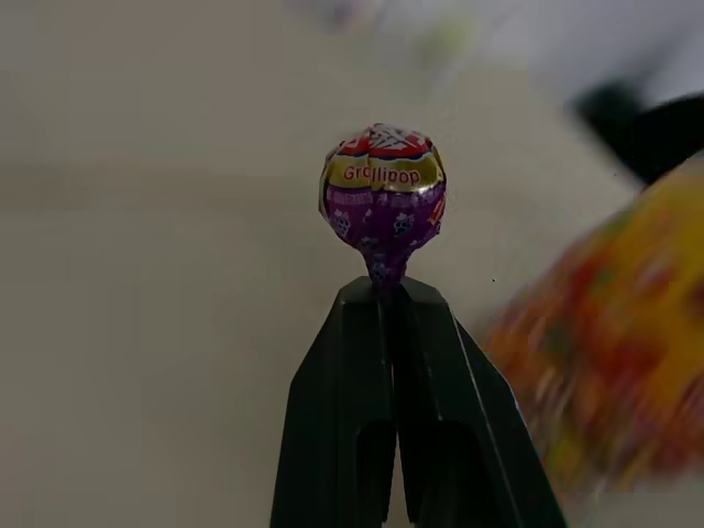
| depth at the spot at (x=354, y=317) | 7.7 cm |
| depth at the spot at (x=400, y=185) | 7.9 cm |
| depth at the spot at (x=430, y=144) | 8.8 cm |
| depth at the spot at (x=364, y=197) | 8.0 cm |
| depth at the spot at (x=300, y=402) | 6.3 cm |
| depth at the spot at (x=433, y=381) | 6.3 cm |
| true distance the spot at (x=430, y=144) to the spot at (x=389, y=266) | 2.7 cm |
